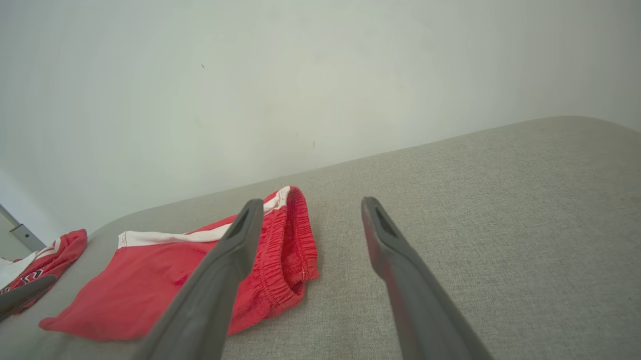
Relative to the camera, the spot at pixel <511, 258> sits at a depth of 18.9 centimetres.
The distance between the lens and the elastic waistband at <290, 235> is 22.8 centimetres.
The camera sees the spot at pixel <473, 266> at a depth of 19.3 centimetres.
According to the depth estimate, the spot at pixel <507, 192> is 24.7 centimetres from the camera.
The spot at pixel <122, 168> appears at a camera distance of 74.7 centimetres.
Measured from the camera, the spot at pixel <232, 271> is 7.9 centimetres away.
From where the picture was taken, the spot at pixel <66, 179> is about 81.1 centimetres away.
